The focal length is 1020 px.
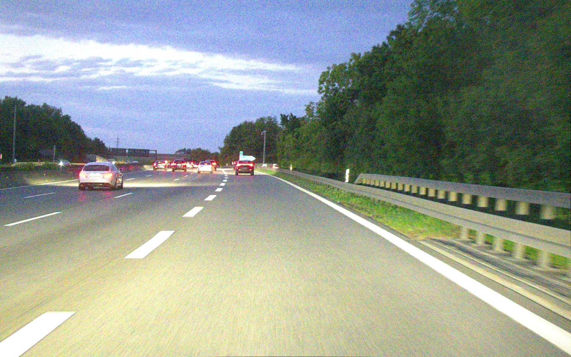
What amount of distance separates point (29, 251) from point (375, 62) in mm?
46750

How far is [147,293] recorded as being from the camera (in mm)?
11730

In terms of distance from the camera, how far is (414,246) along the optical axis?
18.5 m

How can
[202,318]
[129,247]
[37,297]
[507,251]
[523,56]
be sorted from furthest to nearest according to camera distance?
[523,56]
[129,247]
[507,251]
[37,297]
[202,318]

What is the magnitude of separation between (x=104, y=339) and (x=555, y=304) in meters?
4.71

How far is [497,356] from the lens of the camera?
315 inches

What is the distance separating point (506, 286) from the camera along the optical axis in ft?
41.1

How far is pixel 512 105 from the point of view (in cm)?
3157

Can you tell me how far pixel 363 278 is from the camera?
13.5m

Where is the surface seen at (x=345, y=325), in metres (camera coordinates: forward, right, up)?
(9.62, 0.58, -1.41)

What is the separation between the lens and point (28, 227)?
75.3 ft

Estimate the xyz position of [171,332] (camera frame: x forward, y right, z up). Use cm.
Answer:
(908, -100, -140)

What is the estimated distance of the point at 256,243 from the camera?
18832 mm

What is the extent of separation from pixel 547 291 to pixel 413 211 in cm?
1390

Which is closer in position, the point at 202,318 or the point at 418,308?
the point at 202,318

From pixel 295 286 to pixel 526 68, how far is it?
21904 mm

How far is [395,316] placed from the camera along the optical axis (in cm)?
1025

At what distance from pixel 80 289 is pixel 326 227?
12072 millimetres

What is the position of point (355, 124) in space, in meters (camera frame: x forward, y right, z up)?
(68.22, 4.79, 3.37)

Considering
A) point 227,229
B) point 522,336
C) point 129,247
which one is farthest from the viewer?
point 227,229

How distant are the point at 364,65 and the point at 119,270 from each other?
59513 mm

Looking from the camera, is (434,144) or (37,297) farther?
(434,144)

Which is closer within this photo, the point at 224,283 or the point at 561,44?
the point at 224,283
